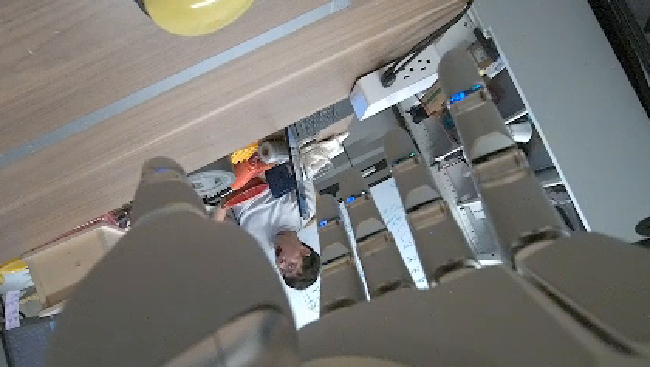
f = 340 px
Is pixel (x=629, y=144) out past 3 m from the camera? Reply YES or NO.
Answer: NO
Is pixel (x=339, y=84) out past 0.8 m from the camera? Reply YES or NO.
Answer: NO
Is pixel (x=110, y=107) out past 0.44 m from the camera? Reply YES or NO.
Answer: NO
